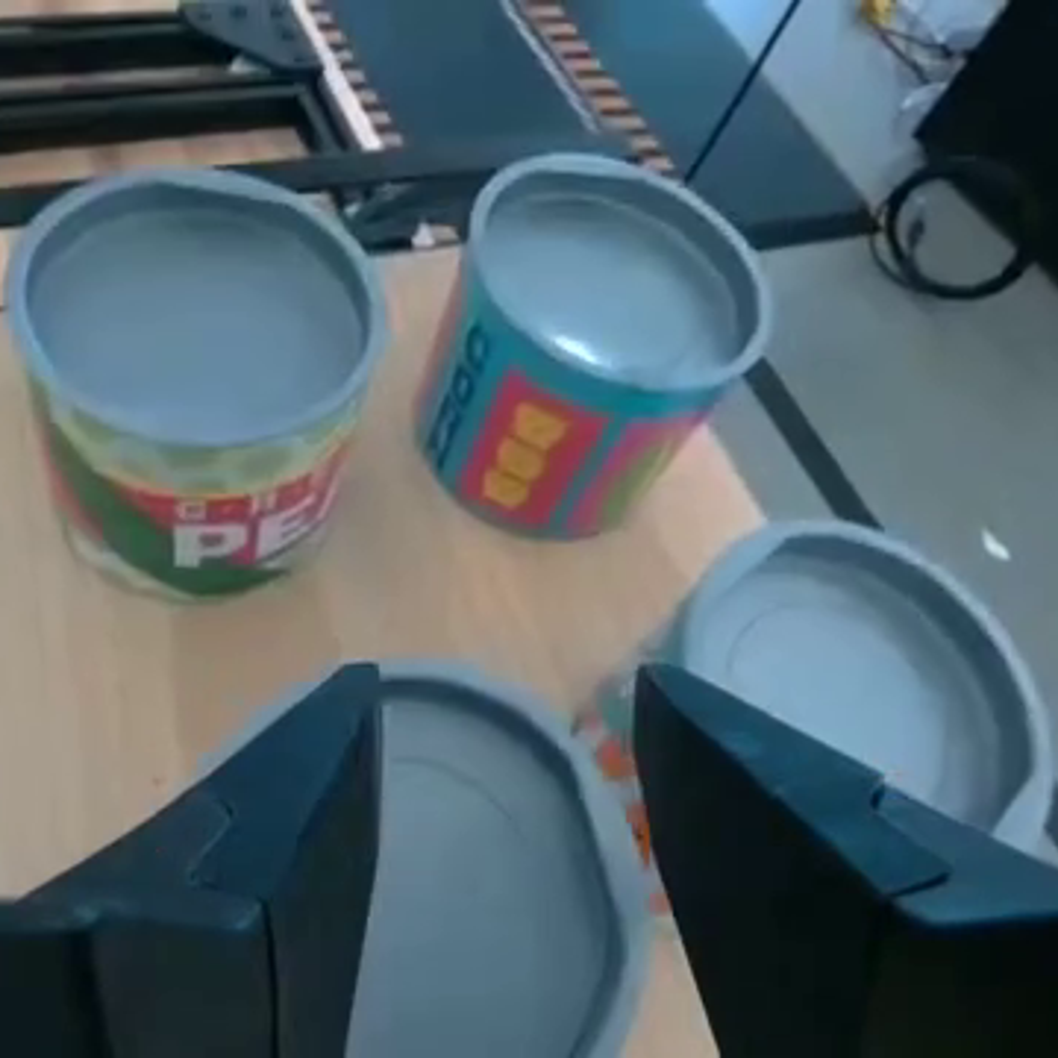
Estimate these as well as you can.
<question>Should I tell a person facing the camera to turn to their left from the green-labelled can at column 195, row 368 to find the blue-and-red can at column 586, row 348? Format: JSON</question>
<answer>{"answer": "yes"}</answer>
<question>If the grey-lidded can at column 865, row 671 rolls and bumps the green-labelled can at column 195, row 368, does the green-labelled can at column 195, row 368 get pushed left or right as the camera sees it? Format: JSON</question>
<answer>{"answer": "left"}</answer>
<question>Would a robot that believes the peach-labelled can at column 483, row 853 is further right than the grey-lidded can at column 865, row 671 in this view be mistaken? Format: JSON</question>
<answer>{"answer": "yes"}</answer>
